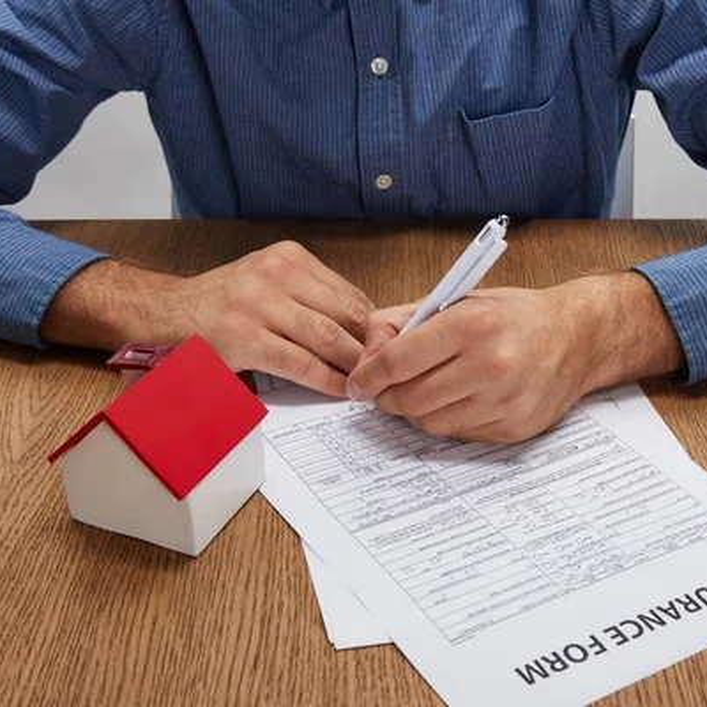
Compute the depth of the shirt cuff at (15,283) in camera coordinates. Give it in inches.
43.1in
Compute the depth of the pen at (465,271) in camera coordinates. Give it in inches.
38.0in
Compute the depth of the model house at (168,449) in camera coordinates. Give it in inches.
34.5in
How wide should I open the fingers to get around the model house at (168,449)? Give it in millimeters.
90mm
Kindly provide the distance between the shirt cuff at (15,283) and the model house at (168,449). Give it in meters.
0.272m
